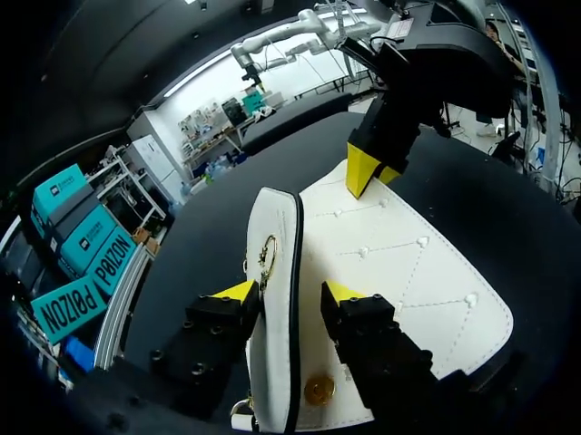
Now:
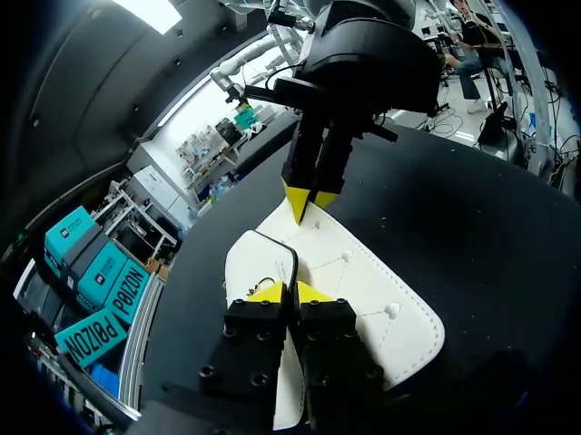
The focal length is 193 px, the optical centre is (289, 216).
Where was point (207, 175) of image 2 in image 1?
[205, 152]
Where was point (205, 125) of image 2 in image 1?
[212, 102]
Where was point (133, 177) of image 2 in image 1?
[132, 144]
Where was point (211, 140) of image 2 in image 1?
[216, 118]
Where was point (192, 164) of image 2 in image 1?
[193, 139]
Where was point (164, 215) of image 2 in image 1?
[157, 187]
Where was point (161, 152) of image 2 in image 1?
[163, 123]
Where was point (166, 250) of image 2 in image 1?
[154, 223]
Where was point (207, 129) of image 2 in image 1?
[213, 106]
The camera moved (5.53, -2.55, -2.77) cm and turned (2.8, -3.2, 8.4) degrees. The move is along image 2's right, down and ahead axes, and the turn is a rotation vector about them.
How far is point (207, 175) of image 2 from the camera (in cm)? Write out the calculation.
Match in image 1: (205, 152)
Lens distortion: too large to triangulate
Estimated depth ≈ 456.6 cm
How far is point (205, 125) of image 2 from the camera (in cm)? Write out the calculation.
Match in image 1: (212, 102)
Lens distortion: too large to triangulate
Estimated depth ≈ 428.4 cm
